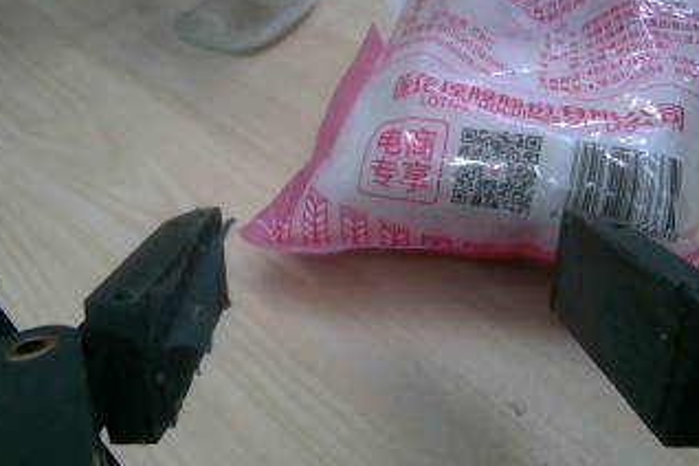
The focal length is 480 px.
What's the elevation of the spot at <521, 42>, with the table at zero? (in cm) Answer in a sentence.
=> It's 4.5 centimeters up.
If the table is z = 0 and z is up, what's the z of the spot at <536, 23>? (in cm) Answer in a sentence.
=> Its height is 4.4 centimeters.
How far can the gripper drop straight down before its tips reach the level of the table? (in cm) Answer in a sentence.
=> The drop is 5.1 centimeters.
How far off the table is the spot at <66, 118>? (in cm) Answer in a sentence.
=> It's 0.0 centimeters up.
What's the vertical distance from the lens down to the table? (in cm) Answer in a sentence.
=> The camera is at 14.4 centimeters.
